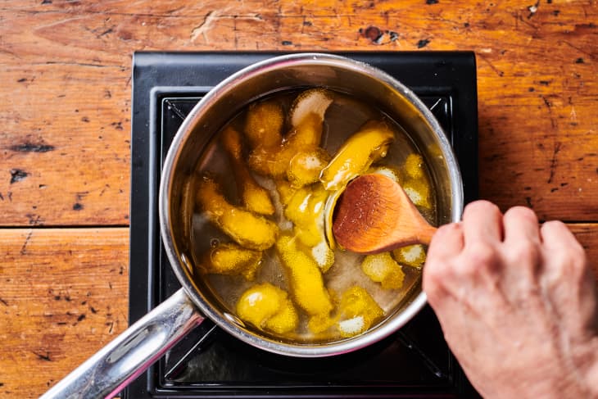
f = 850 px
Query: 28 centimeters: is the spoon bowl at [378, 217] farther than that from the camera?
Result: Yes.
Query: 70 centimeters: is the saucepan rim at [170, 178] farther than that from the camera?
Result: No.
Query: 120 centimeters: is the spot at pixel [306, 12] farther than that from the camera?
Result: No.
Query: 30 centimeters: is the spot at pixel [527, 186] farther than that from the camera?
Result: Yes.
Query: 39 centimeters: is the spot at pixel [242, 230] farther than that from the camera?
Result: Yes.
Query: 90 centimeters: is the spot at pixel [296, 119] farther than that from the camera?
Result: No.
